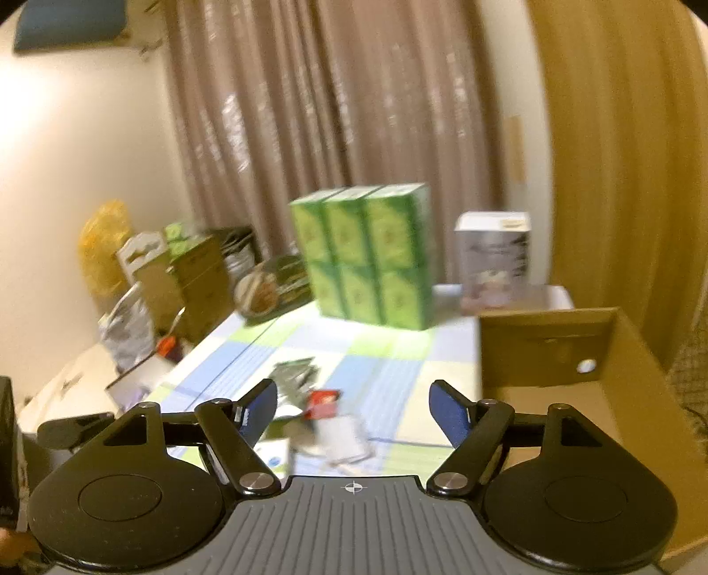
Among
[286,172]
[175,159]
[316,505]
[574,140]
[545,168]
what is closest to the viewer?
[316,505]

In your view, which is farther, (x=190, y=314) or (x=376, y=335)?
(x=190, y=314)

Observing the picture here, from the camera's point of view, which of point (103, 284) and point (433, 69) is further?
point (103, 284)

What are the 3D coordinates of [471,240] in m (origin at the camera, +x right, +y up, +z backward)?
(0.213, 0.118, -0.562)

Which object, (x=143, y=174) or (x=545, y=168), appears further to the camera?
(x=143, y=174)

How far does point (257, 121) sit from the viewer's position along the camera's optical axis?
1.514 m

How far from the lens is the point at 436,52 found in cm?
110.8

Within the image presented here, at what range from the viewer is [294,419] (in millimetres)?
453

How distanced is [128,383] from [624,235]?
4.940ft

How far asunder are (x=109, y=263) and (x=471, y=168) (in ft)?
5.797

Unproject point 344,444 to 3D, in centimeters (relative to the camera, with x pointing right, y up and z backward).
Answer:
(-1.1, -18.6, -42.0)

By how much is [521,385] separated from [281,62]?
167.0 centimetres

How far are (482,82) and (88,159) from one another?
2.047 meters

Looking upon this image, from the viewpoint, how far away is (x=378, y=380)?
0.526 metres

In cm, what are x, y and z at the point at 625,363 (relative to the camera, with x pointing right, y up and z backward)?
(35.2, -7.4, -31.6)

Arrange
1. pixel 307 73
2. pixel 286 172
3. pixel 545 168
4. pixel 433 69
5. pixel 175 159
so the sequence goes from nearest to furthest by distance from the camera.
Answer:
1. pixel 545 168
2. pixel 433 69
3. pixel 307 73
4. pixel 286 172
5. pixel 175 159

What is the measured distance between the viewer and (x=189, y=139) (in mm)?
1699

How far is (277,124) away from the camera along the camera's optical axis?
1476 millimetres

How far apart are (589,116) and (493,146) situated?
0.860 m

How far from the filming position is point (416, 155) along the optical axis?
1393 millimetres

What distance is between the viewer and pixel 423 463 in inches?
14.61

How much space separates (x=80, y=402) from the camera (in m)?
0.987

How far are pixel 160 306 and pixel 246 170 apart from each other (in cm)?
89.3
